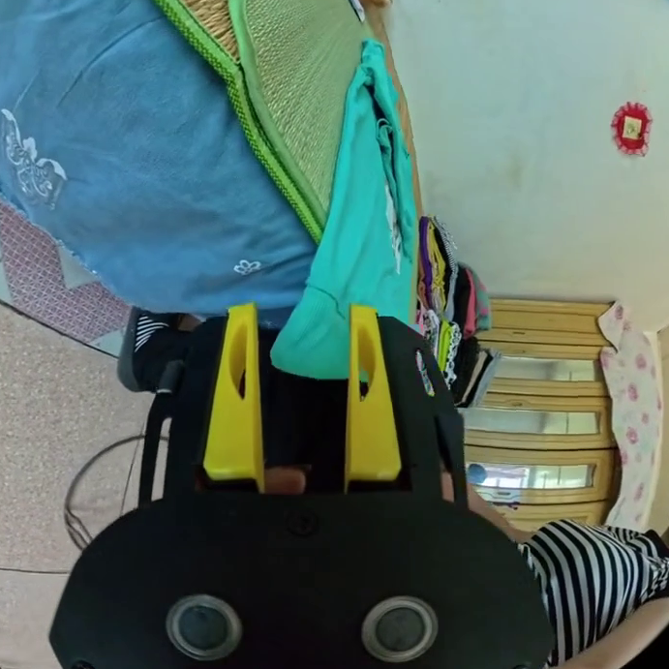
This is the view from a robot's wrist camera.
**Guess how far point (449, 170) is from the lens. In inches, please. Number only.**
58.1

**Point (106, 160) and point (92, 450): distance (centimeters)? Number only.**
94.5

